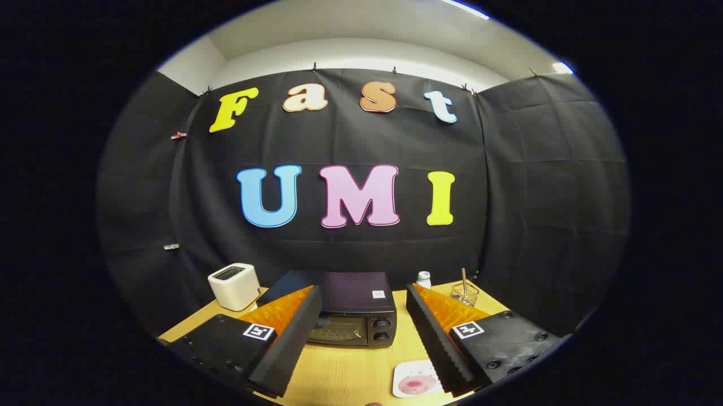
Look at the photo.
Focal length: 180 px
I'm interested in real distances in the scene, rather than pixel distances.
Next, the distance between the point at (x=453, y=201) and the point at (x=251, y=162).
106.6 cm.

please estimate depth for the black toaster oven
32.5 cm.

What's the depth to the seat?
I don't see the seat anywhere in the frame.

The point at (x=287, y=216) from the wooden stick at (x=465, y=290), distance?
81.3 cm.

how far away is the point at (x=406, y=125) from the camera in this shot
89.1 cm.

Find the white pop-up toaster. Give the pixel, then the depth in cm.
(x=234, y=286), 47.3 cm

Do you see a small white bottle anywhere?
Yes.

